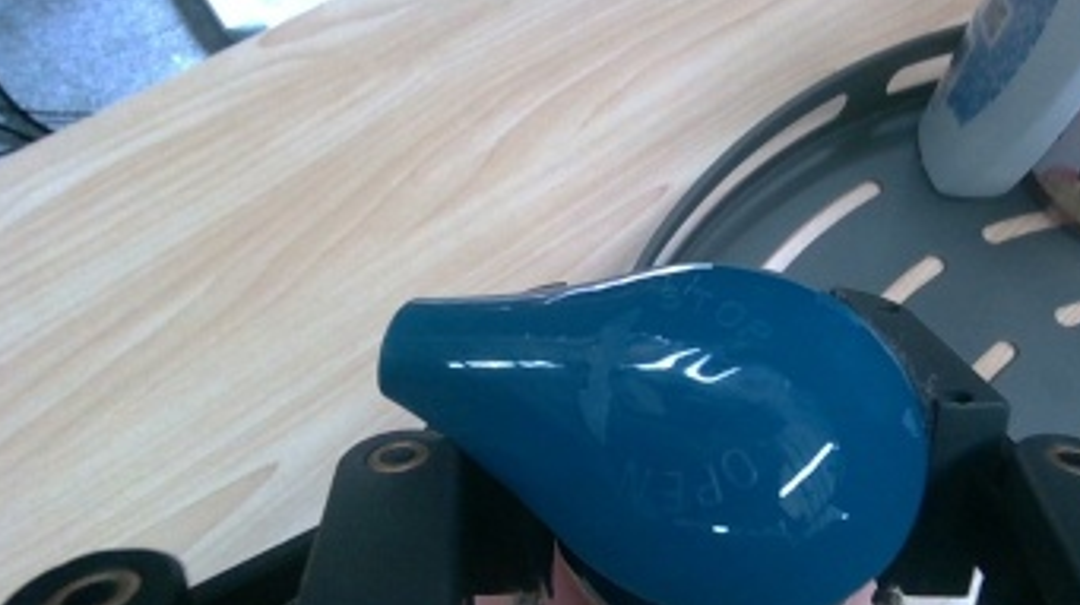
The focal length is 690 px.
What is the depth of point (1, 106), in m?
1.15
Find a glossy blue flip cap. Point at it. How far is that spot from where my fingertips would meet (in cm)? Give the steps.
Where the fingertips would meet: pixel (692, 366), depth: about 11.4 cm
Glossy blue flip cap: pixel (682, 400), depth: about 6.9 cm
Ahead = object depth - fingertip depth = 6.9 - 11.4 = -4.5 cm
Right of the fingertips: about -0.5 cm
Down from the fingertips: about 0.1 cm
Distance = sqrt(ahead^2 + right^2 + down^2) = sqrt((-4.5)^2 + (-0.5)^2 + 0.1^2) = 4.5 cm
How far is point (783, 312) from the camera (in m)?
0.07
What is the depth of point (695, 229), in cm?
26.1
